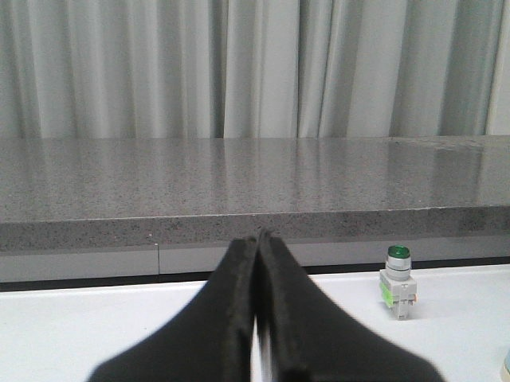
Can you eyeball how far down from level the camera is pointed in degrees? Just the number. 17
